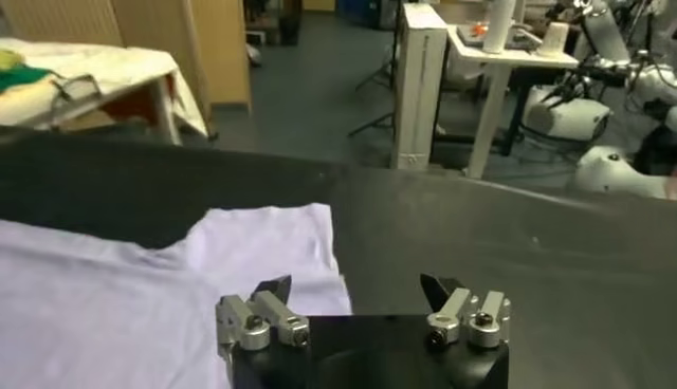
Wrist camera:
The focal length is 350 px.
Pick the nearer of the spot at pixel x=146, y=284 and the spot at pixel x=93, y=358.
spot at pixel x=93, y=358
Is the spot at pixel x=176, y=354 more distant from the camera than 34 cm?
No.
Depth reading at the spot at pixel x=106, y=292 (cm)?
28.4
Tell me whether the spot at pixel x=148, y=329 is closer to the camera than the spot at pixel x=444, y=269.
Yes.
